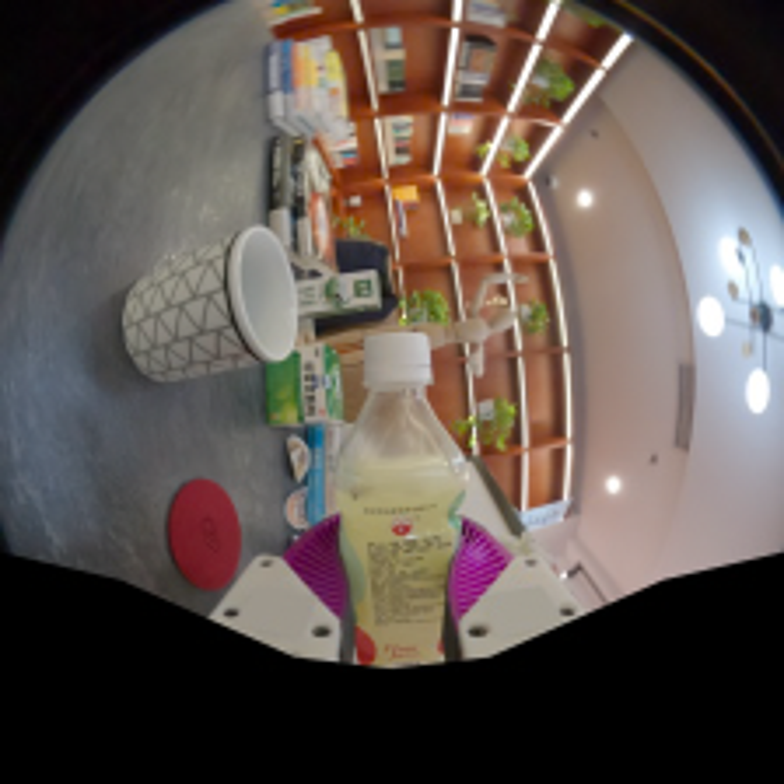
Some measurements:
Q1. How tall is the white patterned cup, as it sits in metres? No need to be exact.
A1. Its top is 0.09 m up.

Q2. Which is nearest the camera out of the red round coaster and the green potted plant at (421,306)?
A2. The red round coaster, by the look of it.

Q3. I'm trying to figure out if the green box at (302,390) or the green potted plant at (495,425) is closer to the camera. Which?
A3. The nearer one is the green box.

